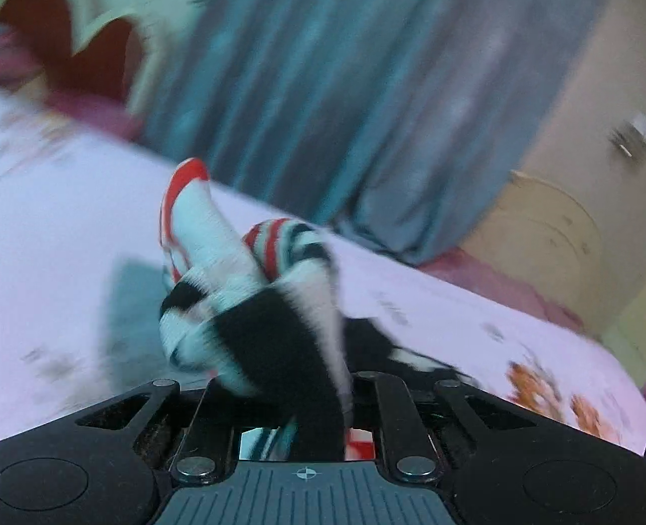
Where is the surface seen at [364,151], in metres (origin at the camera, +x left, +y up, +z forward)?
(-0.174, 0.456, 1.490)

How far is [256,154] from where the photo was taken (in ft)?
4.895

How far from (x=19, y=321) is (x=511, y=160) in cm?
176.1

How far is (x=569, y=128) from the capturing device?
1567mm

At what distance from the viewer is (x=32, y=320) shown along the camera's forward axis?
20.2 cm

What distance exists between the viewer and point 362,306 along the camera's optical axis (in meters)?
0.444

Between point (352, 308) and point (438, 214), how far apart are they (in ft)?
4.208

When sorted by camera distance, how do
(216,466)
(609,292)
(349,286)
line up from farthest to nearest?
(609,292) > (349,286) > (216,466)

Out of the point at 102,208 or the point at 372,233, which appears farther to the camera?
the point at 372,233

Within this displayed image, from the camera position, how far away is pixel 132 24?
1200 mm

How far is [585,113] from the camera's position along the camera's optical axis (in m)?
1.537

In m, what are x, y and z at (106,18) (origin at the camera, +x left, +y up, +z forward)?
(0.931, 1.075, 1.164)

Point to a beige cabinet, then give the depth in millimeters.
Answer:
(546, 232), 1807 millimeters

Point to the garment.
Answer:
(256, 301)

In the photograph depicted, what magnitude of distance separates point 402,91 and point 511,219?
885mm

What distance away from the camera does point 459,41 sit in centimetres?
128.0

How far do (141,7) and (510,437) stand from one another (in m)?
1.779

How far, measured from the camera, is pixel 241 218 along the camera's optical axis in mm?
486

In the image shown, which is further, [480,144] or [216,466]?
[480,144]
